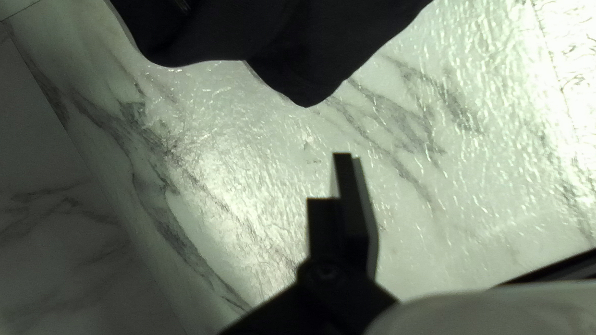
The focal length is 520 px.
Prompt: Determine whether the spot at pixel (x=467, y=189) is positioned at a distance of less than 0.14 m from the camera.
Response: No

Prompt: From where this photo was taken, how far away is the spot at pixel (x=430, y=24) in m? Just the number.
Response: 0.326

Prompt: Looking at this photo, what's the depth of the spot at pixel (x=162, y=113) in m? Just the number.
Response: 0.343

Prompt: I want to know how far the spot at pixel (x=284, y=320) is from the camera. Report lengths in m. Just the number.
Response: 0.097

Prompt: The spot at pixel (x=322, y=53) from the spot at pixel (x=467, y=189), distance in m? Just the number.
Response: 0.137

Prompt: Using depth, how far is the spot at pixel (x=129, y=119) from the spot at pixel (x=284, y=320) in m? Just the number.
Response: 0.278

Prompt: Is the spot at pixel (x=57, y=198) out past 0.5 m from the camera?
Response: No

